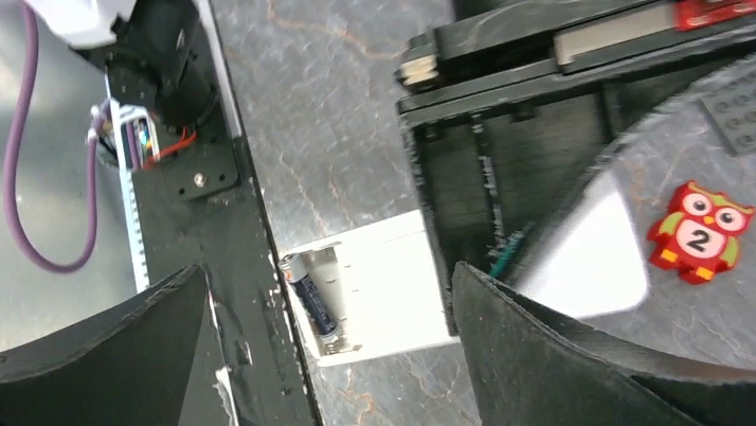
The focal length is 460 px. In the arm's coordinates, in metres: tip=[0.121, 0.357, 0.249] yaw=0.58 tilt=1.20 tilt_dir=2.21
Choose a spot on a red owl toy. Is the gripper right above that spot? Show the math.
Red owl toy: at (694, 235)
Where the gripper would land: (344, 295)
Gap right in the picture ~ 0.241 m
Gap up in the picture ~ 0.062 m
Picture right, in the arm's axes = (cos(yaw), sin(yaw)) = (cos(0.58), sin(0.58)) = (0.836, 0.548)
Picture up, in the arm's axes = (-sin(yaw), cos(yaw)) = (-0.548, 0.836)
Move = gap right * picture right + gap up * picture up = 0.241 * (0.836, 0.548) + 0.062 * (-0.548, 0.836) = (0.167, 0.184) m
Target = tip + move = (0.121, 0.357) + (0.167, 0.184) = (0.288, 0.541) m
Distance to move = sqrt(0.167**2 + 0.184**2) = 0.248 m
Lined up (within 0.02 m)? 0.248 >= 0.02, so no
